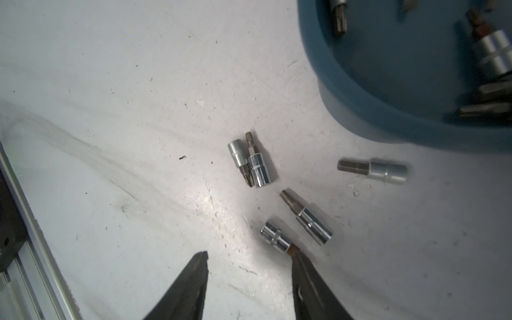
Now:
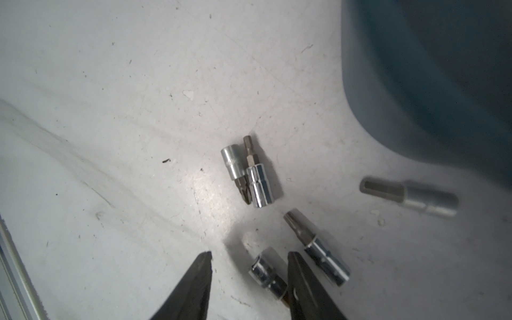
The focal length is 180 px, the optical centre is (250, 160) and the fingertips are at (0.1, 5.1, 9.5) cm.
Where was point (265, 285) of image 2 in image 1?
[273, 242]
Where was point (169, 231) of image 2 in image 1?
[185, 216]
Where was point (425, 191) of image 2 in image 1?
[384, 164]
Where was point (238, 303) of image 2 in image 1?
[245, 271]
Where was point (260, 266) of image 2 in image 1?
[267, 227]
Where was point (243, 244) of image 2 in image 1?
[247, 221]
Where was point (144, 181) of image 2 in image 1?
[163, 176]
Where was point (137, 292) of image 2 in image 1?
[158, 271]
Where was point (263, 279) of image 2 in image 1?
[270, 238]
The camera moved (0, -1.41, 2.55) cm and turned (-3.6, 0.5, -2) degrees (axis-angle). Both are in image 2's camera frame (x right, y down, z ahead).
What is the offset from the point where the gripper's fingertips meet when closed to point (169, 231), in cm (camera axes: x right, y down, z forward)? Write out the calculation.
Same point in image 1: (185, 216)
Lens distortion: small
With the camera's turn undone = (185, 216) rotated by (3.6, -0.5, 2) degrees = (183, 202)
Shift in y = 202 - 231 = -29 px
Pixels from centre = 202 - 160 = 42 px
Depth = (focal length * move down - pixels from centre * move ahead) / shift = (180 * (-1.41) - 42 * 2.55) / (-29) = (-253.8 - 107.1) / (-29) = -360.9 / (-29) = 12.4 cm
Right of the camera ≈ -5.6 cm
Down from the camera ≈ 4.6 cm
From the fingertips = (right, down, depth) - fingertips = (-5.6, 4.6, 12.4) - (0.1, 5.1, 9.5) = (-5.7, -0.5, 2.9) cm
Between the fingers? no
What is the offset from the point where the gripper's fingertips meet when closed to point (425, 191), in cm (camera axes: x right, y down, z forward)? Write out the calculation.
Same point in image 1: (384, 164)
Lens distortion: small
With the camera's turn undone = (384, 164) rotated by (3.6, -0.5, 2) degrees = (382, 157)
Shift in x = 382 - 425 = -43 px
Pixels from centre = 382 - 250 = 132 px
Depth = (focal length * move right - pixels from centre * move ahead) / shift = (180 * 0 - 132 * 2.55) / (-43) = (0 - 336.6) / (-43) = -336.6 / (-43) = 7.8 cm
Right of the camera = (x - centre x) * depth / focal length = (425 - 250) * 7.8 / 180 = 7.6 cm
Down from the camera = (y - centre y) * depth / focal length = (191 - 160) * 7.8 / 180 = 1.3 cm
From the fingertips = (right, down, depth) - fingertips = (7.6, 1.3, 7.8) - (0.1, 5.1, 9.5) = (7.5, -3.8, -1.7) cm
Between the fingers? no
